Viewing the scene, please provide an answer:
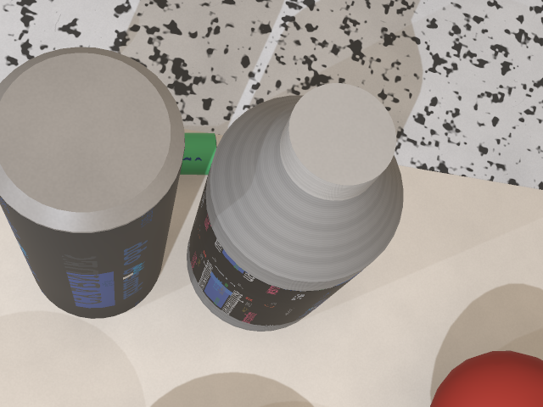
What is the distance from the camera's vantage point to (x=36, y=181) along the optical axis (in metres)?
0.198

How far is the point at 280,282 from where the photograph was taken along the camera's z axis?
0.248m

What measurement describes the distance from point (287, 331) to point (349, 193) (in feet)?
0.433

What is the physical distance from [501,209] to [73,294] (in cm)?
20.3

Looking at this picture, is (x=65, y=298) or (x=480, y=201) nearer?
(x=65, y=298)

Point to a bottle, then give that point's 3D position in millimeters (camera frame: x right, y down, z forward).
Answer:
(294, 206), at (7, 1, 226)

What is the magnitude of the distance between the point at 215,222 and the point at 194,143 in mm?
92

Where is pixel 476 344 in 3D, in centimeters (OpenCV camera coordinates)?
(9.0, 6.2, 34.7)

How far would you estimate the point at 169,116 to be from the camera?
21.0 centimetres

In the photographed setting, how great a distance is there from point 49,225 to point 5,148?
22mm

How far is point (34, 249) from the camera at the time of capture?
9.11 inches

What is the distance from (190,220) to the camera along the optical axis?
0.342 meters

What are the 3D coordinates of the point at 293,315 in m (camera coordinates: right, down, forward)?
(0.009, 0.043, 0.302)

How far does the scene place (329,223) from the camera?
22.9 cm

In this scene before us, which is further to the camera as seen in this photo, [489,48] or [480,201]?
[489,48]

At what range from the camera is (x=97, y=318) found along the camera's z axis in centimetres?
31.7

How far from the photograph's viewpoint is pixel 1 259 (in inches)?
12.68
